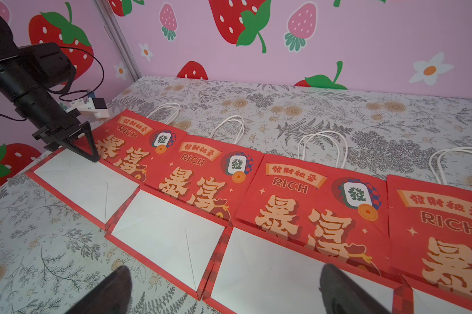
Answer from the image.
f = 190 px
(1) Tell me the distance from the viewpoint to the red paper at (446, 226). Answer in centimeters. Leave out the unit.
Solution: 26.2
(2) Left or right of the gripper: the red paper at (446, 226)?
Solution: right
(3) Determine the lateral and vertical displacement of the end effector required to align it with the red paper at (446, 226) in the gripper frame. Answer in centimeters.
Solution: 30.1 to the right, 9.6 down
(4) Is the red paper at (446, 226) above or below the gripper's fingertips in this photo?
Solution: above
